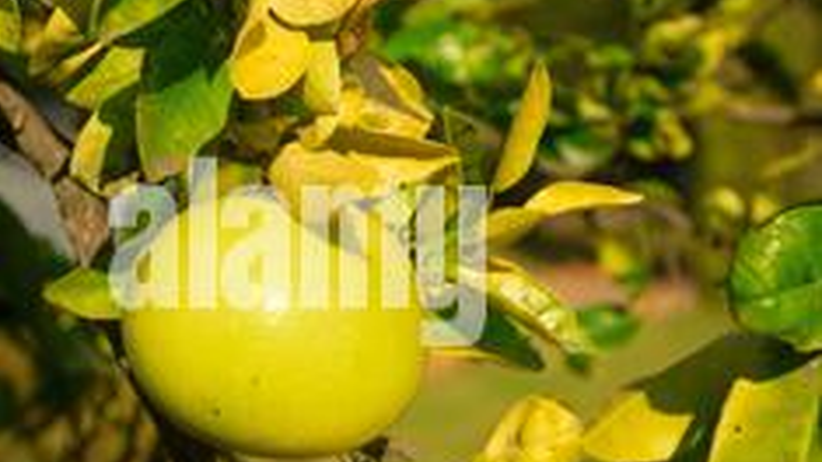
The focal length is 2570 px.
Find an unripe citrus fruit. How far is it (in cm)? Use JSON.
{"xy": [274, 330], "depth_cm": 90.0}
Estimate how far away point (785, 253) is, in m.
0.941
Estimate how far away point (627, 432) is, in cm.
100.7
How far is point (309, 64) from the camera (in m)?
0.931
